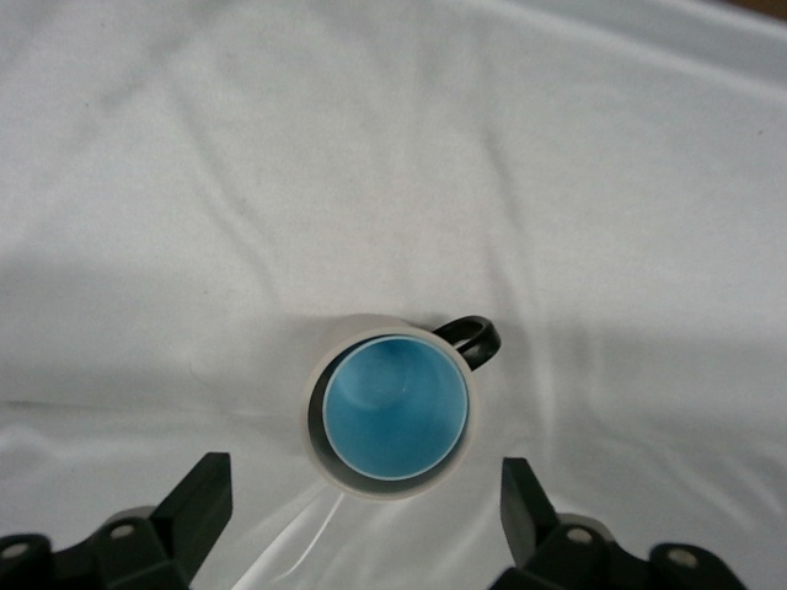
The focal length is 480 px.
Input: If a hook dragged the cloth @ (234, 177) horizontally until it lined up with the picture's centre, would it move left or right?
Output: Right
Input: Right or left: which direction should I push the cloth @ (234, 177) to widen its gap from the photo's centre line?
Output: Left
